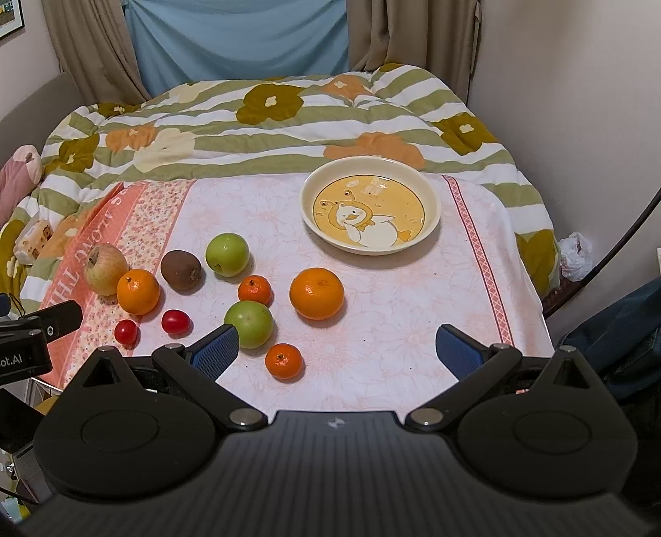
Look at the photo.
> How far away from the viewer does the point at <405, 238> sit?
Its depth is about 41.1 cm.
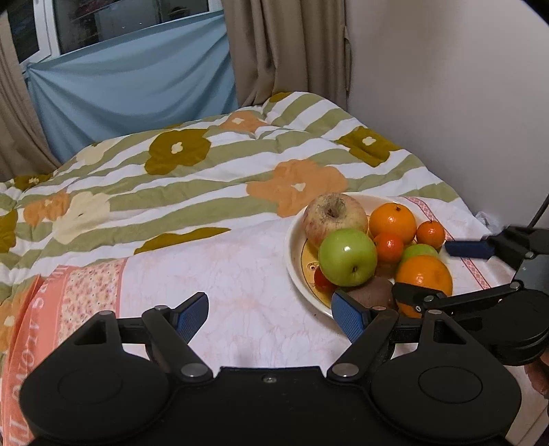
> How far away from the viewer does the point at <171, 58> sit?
Its depth is about 102.3 cm.
